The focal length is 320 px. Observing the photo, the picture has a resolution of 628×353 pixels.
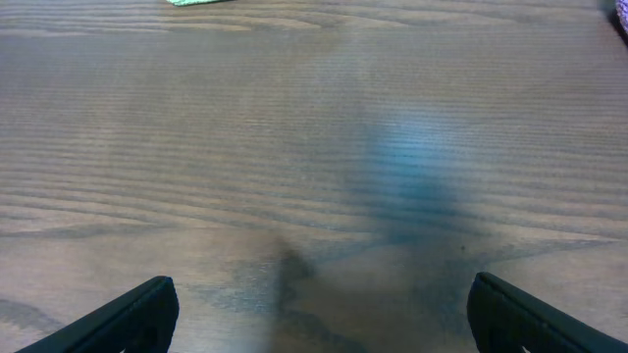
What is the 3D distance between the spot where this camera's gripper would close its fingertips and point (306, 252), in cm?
8.8

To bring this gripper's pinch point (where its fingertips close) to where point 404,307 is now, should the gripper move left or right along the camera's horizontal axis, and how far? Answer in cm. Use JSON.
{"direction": "right", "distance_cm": 4.7}

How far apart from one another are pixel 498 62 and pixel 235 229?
0.741ft

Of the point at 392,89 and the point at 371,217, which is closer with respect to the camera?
the point at 371,217

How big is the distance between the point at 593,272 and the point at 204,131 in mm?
249

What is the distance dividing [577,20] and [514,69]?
3.13 inches

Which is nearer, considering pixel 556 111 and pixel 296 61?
pixel 556 111

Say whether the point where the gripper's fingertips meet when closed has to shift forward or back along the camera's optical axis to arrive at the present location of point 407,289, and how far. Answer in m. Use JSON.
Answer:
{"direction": "forward", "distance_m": 0.074}

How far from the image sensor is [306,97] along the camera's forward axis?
0.237 metres

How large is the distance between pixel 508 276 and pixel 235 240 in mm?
153

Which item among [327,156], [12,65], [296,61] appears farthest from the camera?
[12,65]

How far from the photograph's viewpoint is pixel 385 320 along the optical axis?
0.536 feet

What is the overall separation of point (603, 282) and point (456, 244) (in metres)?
0.073

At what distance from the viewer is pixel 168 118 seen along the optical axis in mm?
239

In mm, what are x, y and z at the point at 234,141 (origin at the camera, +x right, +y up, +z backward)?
(-58, 25, -224)

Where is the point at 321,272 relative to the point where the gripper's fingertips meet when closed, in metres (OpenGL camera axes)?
(0.003, -0.019, -0.082)

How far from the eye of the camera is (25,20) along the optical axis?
1.028ft

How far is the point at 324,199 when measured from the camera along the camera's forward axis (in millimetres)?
197

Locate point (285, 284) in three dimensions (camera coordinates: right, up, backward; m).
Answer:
(-0.018, -0.059, -0.176)

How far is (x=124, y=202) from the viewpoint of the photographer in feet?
0.684

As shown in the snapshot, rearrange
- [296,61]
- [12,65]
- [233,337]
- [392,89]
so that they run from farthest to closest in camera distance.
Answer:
[12,65], [296,61], [392,89], [233,337]

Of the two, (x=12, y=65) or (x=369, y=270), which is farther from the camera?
(x=12, y=65)

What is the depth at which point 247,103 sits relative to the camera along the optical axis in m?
0.239

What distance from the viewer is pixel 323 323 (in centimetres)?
16.5

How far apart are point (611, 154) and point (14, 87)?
1.482ft

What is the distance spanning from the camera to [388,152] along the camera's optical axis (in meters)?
0.210

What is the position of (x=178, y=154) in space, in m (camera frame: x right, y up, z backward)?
(-0.097, 0.016, -0.223)
